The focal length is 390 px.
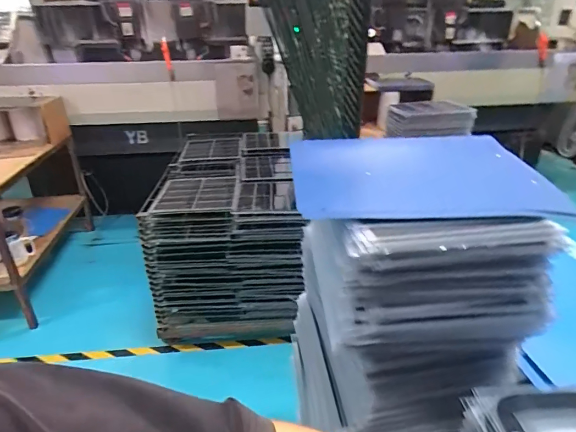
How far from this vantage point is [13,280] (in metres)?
1.601

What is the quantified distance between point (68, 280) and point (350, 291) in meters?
2.248

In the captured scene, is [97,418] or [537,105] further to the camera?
[537,105]

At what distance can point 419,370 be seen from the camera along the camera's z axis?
444mm

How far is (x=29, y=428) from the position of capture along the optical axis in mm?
206

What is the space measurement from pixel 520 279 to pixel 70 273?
238.3 centimetres

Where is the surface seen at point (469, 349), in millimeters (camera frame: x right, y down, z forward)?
(199, 146, 428)

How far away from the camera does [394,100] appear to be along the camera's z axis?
1.968 m

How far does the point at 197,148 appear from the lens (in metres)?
2.072

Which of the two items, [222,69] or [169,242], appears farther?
[222,69]

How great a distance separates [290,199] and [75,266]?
4.986 ft

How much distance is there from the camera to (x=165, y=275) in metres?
1.383

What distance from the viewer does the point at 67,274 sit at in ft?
7.282

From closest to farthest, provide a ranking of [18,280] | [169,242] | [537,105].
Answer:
[169,242]
[18,280]
[537,105]

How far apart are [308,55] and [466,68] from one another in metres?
1.398

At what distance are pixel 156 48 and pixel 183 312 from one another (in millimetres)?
1735

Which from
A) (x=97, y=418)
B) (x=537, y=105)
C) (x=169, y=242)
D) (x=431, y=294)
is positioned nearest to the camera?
(x=97, y=418)

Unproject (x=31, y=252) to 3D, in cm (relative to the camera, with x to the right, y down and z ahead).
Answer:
(-115.2, 16.2, 171.3)

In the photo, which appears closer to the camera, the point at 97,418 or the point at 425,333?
the point at 97,418

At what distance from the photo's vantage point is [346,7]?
0.985 m

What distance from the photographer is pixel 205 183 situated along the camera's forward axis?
156.3 cm

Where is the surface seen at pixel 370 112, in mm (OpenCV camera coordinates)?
(408, -516, 1930)

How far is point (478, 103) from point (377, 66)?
2.138 ft
